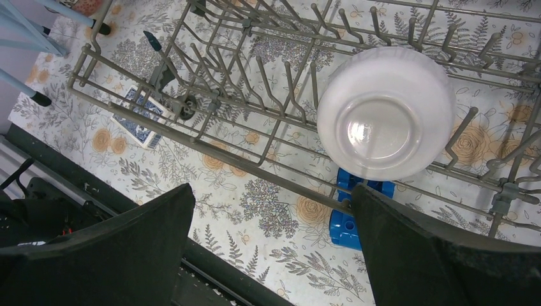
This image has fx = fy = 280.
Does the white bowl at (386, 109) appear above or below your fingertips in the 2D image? above
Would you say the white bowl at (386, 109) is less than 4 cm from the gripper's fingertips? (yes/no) no
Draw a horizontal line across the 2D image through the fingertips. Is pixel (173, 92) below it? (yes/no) no
